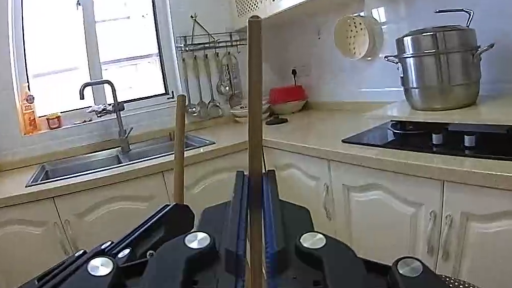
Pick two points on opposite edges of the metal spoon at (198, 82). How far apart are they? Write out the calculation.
Physical size ≈ 36.6 cm
Edges: (195, 54), (203, 118)
Apparent size = √((203 - 195)² + (118 - 54)²) = 64 px
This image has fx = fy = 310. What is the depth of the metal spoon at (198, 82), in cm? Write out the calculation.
Depth = focal length · physical size / apparent size = 310 · 36.6 / 64 = 177.3 cm
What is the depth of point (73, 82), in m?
1.506
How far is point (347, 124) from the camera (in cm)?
122.2
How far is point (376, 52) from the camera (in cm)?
138.2
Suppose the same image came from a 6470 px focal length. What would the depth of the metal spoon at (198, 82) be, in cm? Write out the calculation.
Depth = focal length · physical size / apparent size = 6470 · 36.6 / 64 = 3700.0 cm
